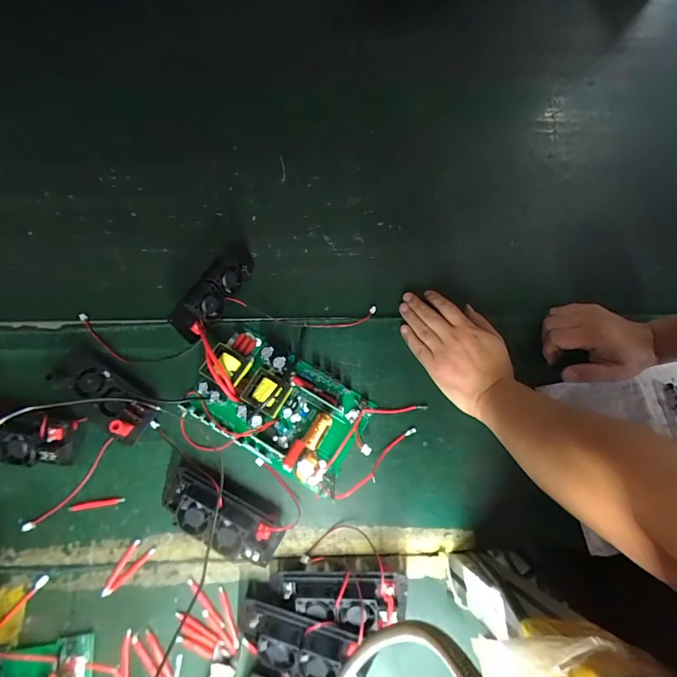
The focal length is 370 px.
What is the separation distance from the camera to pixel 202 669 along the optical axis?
39.2 centimetres

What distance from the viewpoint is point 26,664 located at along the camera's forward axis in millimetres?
393

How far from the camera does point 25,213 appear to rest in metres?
0.61

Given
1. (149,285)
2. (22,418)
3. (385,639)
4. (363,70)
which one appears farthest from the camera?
(363,70)

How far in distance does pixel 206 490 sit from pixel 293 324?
23.3 centimetres

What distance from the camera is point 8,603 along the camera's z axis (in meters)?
0.41

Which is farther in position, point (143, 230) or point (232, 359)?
point (143, 230)

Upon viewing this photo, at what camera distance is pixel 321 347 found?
508 mm

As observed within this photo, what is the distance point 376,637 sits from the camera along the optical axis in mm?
298

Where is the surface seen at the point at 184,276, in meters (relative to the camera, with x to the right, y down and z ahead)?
(-0.219, -0.088, 0.527)

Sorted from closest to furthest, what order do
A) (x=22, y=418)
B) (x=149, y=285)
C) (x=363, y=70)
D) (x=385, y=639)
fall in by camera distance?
1. (x=385, y=639)
2. (x=22, y=418)
3. (x=149, y=285)
4. (x=363, y=70)

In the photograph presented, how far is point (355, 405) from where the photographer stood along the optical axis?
47.8cm

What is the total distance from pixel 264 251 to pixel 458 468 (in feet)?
1.34

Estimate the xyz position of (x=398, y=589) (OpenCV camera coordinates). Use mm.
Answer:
(64, 267, 395)

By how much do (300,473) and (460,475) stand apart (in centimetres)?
20.0

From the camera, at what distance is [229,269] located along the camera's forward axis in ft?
1.63

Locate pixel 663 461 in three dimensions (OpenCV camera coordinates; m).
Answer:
(0.191, 0.072, 0.218)

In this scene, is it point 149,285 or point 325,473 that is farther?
point 149,285

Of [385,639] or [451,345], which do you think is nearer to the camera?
[385,639]

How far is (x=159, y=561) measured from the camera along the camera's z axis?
0.43 m

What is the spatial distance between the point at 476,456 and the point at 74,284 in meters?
0.61

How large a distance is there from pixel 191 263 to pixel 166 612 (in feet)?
1.40

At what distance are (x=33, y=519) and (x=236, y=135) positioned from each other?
0.58 m
